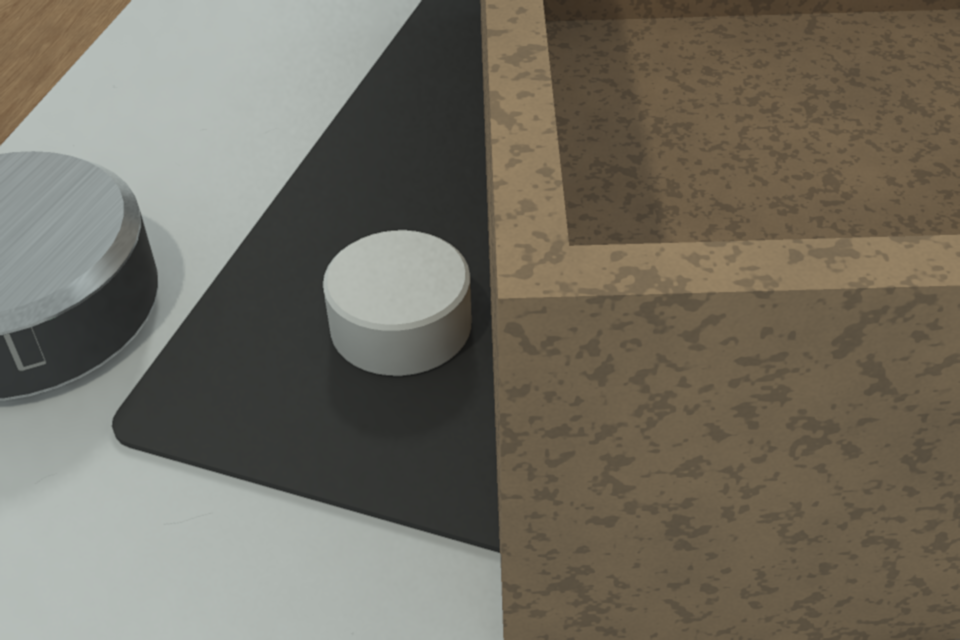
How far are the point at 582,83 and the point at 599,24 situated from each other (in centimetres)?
4.4

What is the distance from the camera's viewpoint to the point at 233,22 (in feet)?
1.670

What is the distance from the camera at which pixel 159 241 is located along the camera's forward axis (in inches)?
16.09

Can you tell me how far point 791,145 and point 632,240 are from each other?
80 millimetres

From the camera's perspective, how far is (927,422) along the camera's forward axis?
23.4cm

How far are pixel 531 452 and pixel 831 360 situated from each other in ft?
0.198

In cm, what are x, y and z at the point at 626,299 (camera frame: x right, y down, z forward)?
(2.6, -0.4, 20.9)

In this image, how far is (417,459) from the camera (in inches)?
13.22

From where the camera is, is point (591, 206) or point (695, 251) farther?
point (591, 206)

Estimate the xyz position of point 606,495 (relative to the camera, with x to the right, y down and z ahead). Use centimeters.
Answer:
(2.6, 3.7, 24.9)

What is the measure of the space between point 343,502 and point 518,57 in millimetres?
133

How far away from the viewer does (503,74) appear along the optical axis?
0.845 ft

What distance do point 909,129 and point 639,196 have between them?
10.8cm

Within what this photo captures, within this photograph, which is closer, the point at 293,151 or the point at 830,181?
the point at 830,181

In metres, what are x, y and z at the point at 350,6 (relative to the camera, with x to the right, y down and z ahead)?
(-0.056, -0.136, 0.516)

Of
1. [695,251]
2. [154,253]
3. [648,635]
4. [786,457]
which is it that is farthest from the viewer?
[154,253]

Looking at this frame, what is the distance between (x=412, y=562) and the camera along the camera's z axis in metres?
0.314

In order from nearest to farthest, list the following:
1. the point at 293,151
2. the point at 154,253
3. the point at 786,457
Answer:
the point at 786,457 → the point at 154,253 → the point at 293,151

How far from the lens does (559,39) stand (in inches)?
19.05

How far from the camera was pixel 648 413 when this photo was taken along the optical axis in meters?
0.230

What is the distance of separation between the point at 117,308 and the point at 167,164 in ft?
0.321

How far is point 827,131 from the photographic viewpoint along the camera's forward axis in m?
0.436
